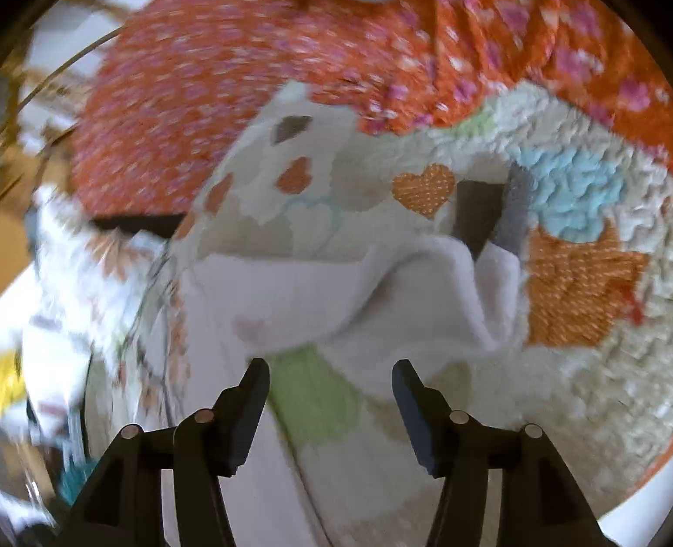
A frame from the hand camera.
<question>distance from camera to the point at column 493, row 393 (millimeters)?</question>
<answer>About 134mm</answer>
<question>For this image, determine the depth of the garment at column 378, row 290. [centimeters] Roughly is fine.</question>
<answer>About 21cm</answer>
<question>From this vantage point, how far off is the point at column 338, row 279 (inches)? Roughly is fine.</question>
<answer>About 10in</answer>
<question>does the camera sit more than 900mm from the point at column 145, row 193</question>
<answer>No</answer>
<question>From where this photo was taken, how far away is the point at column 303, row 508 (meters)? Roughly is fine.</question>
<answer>About 0.17m</answer>
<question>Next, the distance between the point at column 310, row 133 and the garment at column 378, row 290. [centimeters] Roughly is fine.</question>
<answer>About 27cm</answer>
